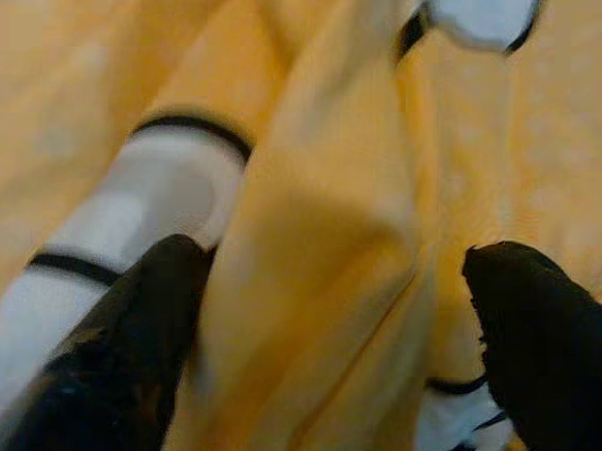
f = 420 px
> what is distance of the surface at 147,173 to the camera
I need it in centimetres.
That's 10.9cm.
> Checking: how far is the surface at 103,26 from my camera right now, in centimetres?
13.9cm or so.
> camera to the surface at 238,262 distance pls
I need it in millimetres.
Depth: 91mm.
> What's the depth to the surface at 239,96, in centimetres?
11.8cm.
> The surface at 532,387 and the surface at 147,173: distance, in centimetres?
I'd say 9.8cm.
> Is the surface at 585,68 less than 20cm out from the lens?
No.
